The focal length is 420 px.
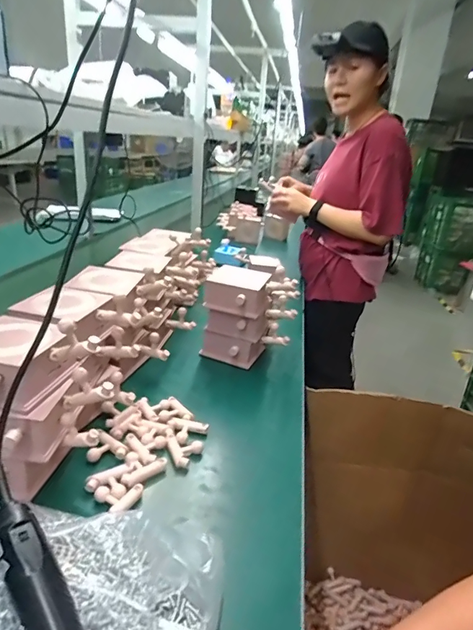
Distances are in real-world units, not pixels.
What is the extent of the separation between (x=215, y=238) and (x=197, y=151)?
335 millimetres

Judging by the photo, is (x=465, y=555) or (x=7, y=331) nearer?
(x=7, y=331)

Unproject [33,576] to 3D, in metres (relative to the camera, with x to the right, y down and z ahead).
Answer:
(-0.163, 0.209, 0.333)

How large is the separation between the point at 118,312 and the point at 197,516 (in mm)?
283

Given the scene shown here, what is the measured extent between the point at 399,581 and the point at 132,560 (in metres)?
0.922

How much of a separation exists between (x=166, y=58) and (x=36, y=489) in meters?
2.558

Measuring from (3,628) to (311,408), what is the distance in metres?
0.703

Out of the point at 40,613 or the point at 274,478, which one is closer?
the point at 40,613

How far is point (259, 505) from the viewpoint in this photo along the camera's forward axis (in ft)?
1.825

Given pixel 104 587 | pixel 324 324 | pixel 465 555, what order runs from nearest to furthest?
1. pixel 104 587
2. pixel 465 555
3. pixel 324 324

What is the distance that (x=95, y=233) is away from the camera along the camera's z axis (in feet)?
5.494

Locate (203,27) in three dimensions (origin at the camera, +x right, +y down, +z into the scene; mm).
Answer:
(-103, -906, 1306)

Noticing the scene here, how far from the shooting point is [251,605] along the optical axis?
0.428 metres

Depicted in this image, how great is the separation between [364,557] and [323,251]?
85.2cm

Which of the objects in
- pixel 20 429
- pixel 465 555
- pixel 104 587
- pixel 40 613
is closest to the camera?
pixel 40 613

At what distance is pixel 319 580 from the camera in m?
1.084

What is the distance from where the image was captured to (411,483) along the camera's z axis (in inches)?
38.28

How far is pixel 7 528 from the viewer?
35.1 centimetres

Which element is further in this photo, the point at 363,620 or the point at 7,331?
the point at 363,620

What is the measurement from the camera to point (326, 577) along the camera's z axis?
1081 millimetres

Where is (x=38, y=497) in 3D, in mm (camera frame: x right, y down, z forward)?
(-230, 213, 483)

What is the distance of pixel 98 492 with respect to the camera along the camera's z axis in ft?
1.595

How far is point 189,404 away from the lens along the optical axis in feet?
2.301
